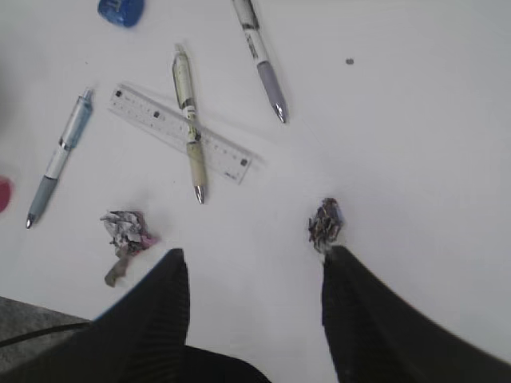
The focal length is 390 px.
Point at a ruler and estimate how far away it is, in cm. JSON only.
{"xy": [227, 159], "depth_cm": 32.5}
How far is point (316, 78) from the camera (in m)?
0.33
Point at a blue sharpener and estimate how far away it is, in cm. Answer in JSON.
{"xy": [121, 12], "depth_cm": 36.6}
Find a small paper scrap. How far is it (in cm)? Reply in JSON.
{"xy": [126, 227], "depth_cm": 34.8}
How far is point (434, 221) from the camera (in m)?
0.29
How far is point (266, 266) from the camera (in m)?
0.33
